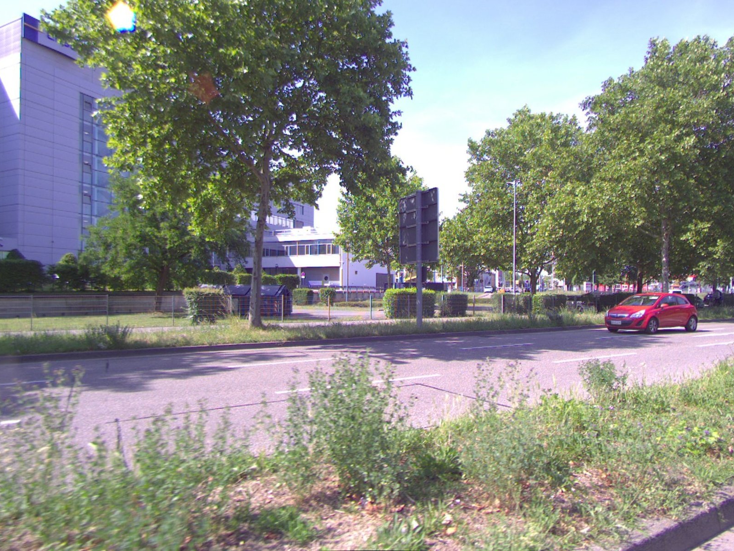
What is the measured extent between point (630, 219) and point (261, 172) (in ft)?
73.9

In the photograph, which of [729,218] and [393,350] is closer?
[393,350]

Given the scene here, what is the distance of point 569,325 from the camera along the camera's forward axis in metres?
19.1

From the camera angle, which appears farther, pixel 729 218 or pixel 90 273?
pixel 729 218

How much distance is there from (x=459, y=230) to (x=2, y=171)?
4973 cm

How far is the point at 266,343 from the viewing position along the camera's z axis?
41.2 ft

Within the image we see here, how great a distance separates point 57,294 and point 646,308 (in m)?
30.7

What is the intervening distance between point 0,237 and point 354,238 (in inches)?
1476

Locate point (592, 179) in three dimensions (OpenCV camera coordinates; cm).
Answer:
(1361, -554, 2709)

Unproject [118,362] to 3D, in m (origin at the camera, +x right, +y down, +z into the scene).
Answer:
(-5.06, 1.69, 9.29)

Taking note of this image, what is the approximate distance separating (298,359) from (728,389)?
707 centimetres

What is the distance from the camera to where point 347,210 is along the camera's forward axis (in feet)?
127

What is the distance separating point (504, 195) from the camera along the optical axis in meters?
32.5

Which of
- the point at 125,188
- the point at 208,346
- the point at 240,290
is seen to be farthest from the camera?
the point at 240,290

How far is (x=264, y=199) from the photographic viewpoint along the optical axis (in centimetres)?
1472

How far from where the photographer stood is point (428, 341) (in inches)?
512

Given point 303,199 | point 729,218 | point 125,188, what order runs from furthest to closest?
point 729,218 > point 125,188 > point 303,199

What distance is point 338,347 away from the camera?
11.7 meters

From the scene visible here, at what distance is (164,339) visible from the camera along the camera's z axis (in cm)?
1152

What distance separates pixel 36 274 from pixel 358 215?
23583 mm

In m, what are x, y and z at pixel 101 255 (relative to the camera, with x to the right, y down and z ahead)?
(-14.85, -1.08, 25.54)

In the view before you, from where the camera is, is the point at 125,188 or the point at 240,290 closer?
the point at 125,188

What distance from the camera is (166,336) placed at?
11.9 meters
